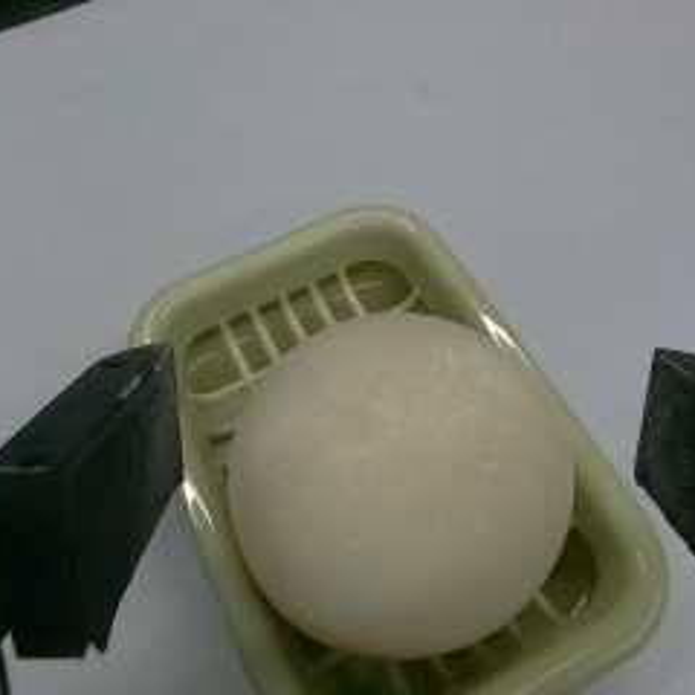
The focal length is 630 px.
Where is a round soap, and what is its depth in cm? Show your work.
Pixel: (401, 461)
Opposite edges: (323, 334), (475, 637)
Size in the image = √((475 - 323)² + (637 - 334)²) = 339 px
True size ≈ 6.2 cm
Depth = focal length × true size / size in the image = 630 × 6.2 / 339 = 11.5 cm
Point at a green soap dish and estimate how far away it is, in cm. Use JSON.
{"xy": [366, 262], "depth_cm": 17.2}
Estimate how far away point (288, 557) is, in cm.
11.1
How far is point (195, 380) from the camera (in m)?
0.164
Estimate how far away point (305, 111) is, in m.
0.230
